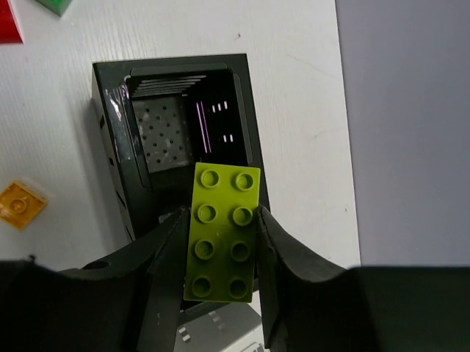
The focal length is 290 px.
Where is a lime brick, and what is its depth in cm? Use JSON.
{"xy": [225, 193], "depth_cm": 13.5}
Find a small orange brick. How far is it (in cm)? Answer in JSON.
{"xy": [20, 204], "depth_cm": 25.2}
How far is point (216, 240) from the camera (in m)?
0.13
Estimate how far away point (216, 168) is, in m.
0.14
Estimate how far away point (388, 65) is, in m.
0.37
